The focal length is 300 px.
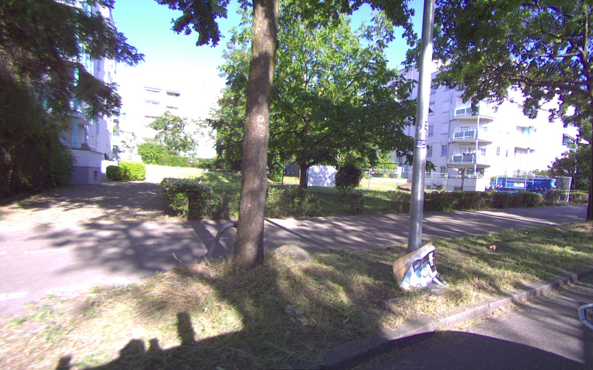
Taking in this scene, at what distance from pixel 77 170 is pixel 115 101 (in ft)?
30.1

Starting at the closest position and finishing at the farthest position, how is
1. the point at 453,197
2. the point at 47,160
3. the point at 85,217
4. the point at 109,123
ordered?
the point at 85,217
the point at 47,160
the point at 453,197
the point at 109,123

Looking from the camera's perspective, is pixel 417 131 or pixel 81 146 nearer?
pixel 417 131

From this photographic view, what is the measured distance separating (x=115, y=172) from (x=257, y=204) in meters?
23.0

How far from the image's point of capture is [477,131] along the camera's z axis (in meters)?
35.5

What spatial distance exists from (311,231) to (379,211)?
18.0 feet

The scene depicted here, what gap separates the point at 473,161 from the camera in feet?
118

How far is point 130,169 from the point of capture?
2312cm

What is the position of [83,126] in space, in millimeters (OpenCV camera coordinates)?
(-13953, -3796, 19712)

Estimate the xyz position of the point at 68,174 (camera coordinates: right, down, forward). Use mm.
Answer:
(-10822, -577, 14264)

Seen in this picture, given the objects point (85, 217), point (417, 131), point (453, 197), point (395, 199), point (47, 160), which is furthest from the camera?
point (453, 197)

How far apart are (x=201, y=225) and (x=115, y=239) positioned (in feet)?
6.75

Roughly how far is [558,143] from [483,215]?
44.6 metres

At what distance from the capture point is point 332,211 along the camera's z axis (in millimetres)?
11347

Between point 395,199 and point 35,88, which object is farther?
point 395,199

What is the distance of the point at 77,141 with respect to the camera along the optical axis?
19.1 meters

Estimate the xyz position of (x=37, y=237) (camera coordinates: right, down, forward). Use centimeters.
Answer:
(-472, 87, 548)

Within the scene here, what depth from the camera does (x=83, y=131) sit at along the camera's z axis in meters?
19.8

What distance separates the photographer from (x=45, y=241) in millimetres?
5273

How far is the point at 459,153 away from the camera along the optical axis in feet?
122

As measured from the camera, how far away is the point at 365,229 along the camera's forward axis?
8243 mm

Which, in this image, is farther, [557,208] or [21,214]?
[557,208]

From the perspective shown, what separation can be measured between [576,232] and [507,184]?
17418 mm
